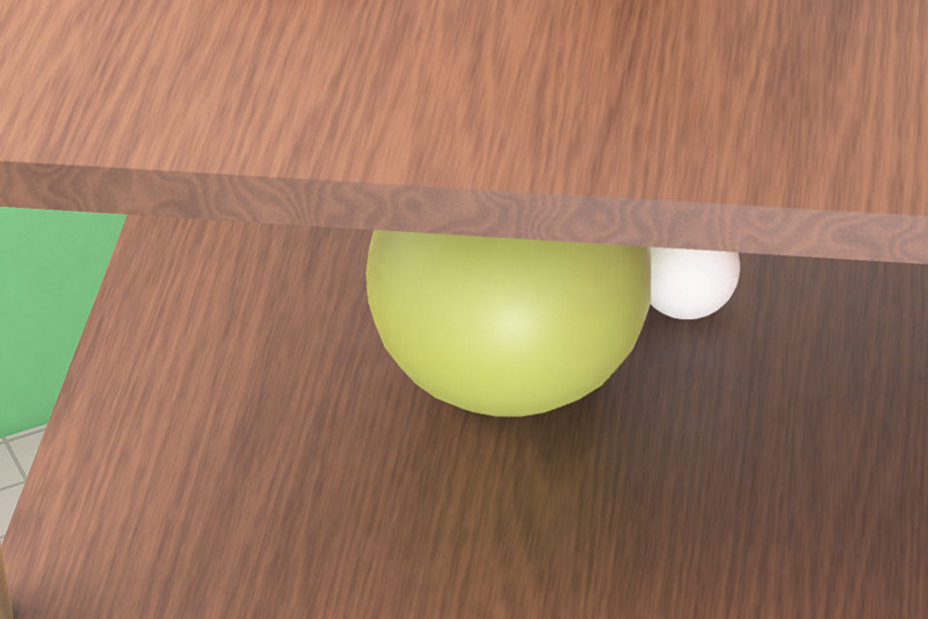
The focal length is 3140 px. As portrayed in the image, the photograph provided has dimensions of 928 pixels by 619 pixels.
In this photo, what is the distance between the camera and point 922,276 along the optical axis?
885 millimetres

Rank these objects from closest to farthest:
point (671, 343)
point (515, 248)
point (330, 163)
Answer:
point (330, 163), point (515, 248), point (671, 343)

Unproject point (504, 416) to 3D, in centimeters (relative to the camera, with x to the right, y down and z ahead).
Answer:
(1.1, 2.8, 83.4)

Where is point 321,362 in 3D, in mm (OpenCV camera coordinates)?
(-39, 14, 865)

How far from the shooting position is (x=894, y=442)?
831 mm

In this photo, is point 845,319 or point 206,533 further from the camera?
point 845,319

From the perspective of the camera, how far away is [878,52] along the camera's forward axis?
71.8 cm

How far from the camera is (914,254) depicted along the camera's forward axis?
67.6 centimetres

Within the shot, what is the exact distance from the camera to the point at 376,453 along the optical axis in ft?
2.74

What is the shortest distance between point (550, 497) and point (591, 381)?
32mm

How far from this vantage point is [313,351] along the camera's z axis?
0.87 metres

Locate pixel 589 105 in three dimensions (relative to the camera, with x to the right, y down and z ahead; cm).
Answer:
(2.8, -4.6, 70.5)

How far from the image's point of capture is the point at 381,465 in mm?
830

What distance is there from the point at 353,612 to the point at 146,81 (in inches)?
5.98

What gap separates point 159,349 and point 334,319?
0.05 metres

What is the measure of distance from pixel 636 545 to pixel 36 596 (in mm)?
153

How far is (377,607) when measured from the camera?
0.79 meters

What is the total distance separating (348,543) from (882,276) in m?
0.18

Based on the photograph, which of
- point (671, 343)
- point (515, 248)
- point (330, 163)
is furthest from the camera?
point (671, 343)

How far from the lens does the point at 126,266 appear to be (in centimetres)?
90.2

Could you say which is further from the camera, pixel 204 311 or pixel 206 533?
pixel 204 311

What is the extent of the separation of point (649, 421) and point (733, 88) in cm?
15.5

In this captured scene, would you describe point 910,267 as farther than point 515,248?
Yes
